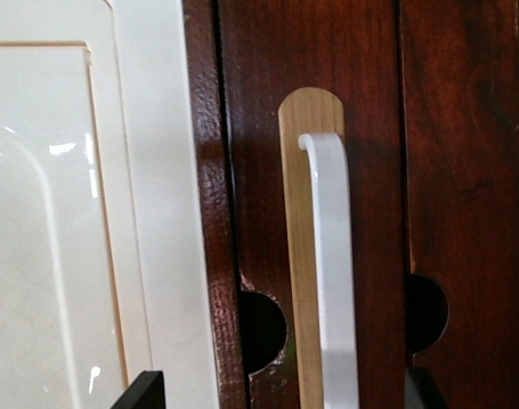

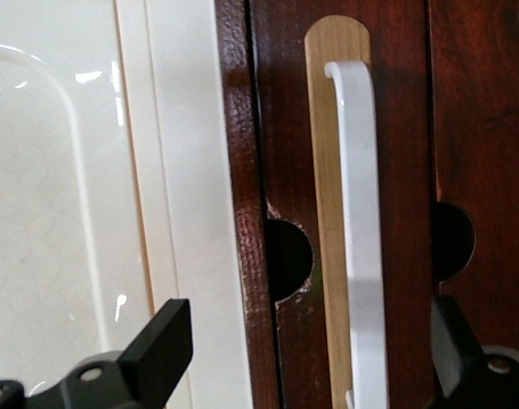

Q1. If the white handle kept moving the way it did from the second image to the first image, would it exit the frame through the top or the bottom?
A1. the bottom

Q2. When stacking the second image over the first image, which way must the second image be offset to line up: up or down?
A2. down

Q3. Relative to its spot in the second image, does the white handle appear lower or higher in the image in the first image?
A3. lower

